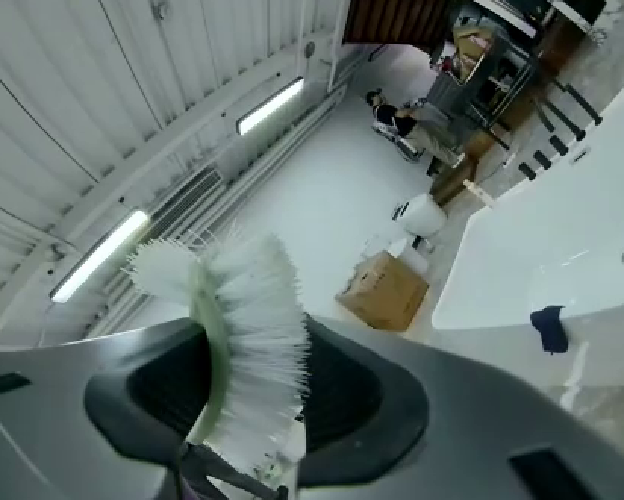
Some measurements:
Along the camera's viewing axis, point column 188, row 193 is 2.13 m out.
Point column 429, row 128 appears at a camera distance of 2.96 m.
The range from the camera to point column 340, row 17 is 2.11 m.
